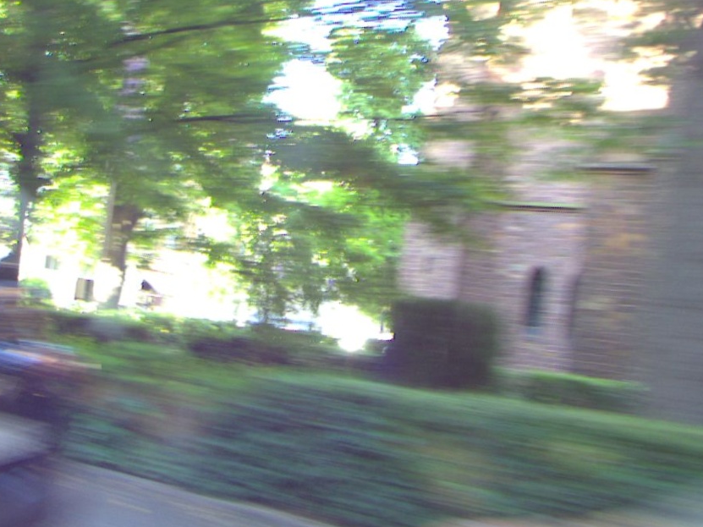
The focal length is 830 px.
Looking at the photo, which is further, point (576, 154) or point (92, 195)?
point (92, 195)

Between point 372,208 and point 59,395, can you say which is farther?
point 372,208

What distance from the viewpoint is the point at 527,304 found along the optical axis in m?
22.6

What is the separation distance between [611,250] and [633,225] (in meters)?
0.58

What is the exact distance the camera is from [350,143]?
852 centimetres

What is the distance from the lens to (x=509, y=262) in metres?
22.8

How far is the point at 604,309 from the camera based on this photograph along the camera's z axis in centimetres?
1714

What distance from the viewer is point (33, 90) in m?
6.40

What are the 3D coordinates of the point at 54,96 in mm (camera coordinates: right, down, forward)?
(-2339, -1275, 6389)

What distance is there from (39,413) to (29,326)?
0.37m

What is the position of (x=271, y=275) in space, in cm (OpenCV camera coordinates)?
(-83, 12, 849)

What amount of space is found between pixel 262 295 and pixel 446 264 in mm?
14065

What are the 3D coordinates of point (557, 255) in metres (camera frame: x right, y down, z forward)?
(5.07, -0.15, 22.37)

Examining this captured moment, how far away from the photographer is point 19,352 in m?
3.36

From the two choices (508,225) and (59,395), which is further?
(508,225)

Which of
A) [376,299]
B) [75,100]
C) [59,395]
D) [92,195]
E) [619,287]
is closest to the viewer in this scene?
[59,395]

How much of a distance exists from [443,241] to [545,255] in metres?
12.1

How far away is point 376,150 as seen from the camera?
354 inches

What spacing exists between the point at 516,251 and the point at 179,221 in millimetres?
10463

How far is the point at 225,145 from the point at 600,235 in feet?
24.9

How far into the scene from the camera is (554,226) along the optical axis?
22479 mm

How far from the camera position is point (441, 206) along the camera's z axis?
924 cm

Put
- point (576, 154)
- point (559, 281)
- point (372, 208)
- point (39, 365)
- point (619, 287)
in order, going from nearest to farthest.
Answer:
point (39, 365) < point (576, 154) < point (372, 208) < point (619, 287) < point (559, 281)
